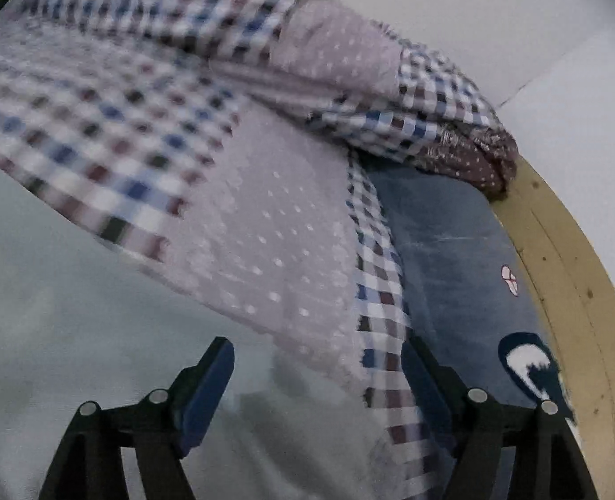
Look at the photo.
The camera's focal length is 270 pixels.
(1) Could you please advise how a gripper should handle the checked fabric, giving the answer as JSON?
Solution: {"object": "checked fabric", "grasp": "pinch a fold or an edge", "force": "gentle", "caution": "lift slowly to avoid snagging or pulling the cloth"}
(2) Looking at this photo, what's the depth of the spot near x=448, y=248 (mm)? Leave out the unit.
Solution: 444
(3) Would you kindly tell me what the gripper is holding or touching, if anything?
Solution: The gripper's jaws are open and do not appear to be holding anything.
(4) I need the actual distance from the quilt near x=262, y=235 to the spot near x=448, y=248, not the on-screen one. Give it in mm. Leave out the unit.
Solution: 330
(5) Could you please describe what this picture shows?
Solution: A gripper with two dark jaws is above a plain pale grey-green cloth, with checked and dotted patchwork fabric, a blue fabric item with a cartoon-like design, and a light wooden edge beyond it.
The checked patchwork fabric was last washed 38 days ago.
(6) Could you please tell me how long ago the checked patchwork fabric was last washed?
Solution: 38 days ago
